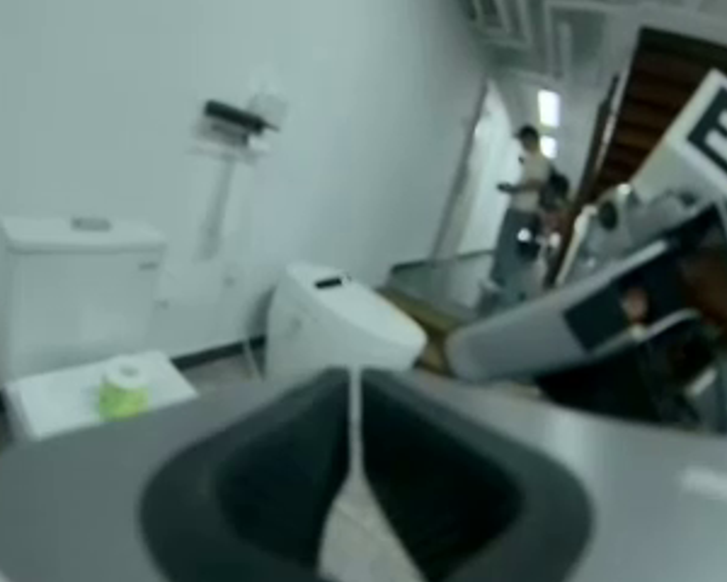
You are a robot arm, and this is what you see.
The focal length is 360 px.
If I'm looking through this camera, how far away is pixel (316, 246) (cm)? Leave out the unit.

190.1

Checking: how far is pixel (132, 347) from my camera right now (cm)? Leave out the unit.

84.8

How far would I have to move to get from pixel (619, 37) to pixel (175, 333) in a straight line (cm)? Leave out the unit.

341.6

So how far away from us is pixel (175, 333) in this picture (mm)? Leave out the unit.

1374

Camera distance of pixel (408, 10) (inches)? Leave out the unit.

64.1

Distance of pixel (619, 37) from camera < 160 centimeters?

no

